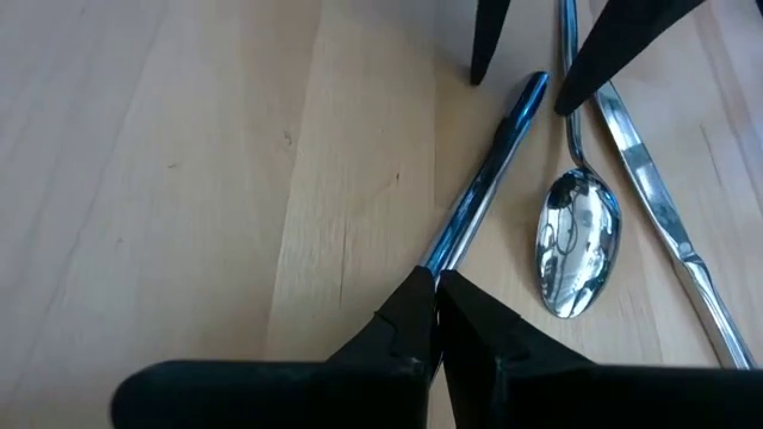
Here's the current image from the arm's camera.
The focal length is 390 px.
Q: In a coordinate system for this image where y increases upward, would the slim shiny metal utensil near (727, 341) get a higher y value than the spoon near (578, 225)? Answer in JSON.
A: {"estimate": "no"}
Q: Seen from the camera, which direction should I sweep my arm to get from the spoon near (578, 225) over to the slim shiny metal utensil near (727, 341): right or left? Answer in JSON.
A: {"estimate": "right"}
